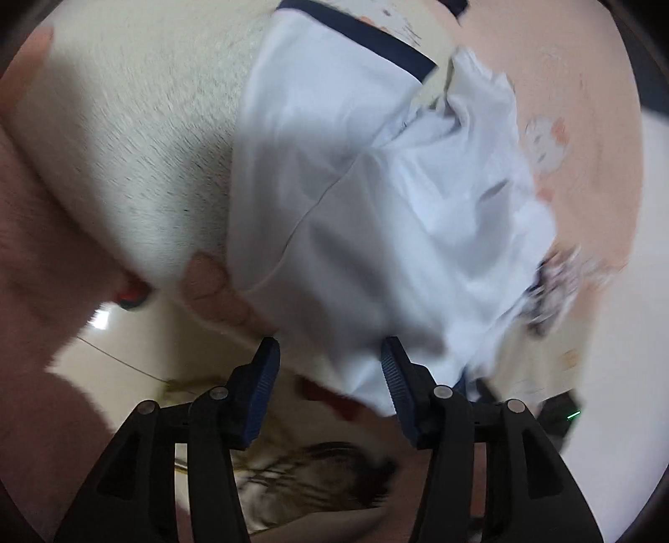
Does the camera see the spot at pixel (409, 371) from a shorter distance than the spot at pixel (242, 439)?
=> No.
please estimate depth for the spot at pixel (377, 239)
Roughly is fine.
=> 105mm from the camera.
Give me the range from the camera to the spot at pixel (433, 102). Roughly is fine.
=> The spot at pixel (433, 102) sits about 123mm away.
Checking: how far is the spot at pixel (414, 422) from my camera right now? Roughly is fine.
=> Roughly 69mm from the viewpoint.
